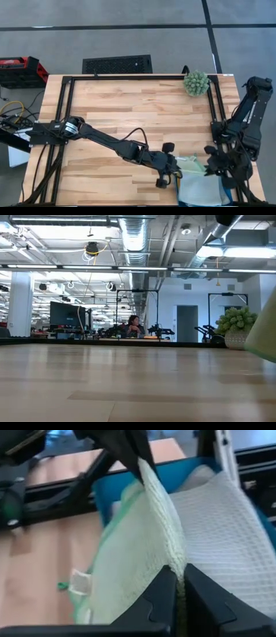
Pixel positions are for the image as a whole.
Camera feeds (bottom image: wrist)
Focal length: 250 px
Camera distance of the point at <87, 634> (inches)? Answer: 1.4 in
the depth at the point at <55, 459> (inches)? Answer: 20.2 in
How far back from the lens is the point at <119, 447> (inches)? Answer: 8.3 in
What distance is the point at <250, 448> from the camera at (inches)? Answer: 17.1 in
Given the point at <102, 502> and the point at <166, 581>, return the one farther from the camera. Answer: The point at <102, 502>
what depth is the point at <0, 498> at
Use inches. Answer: 14.9 in
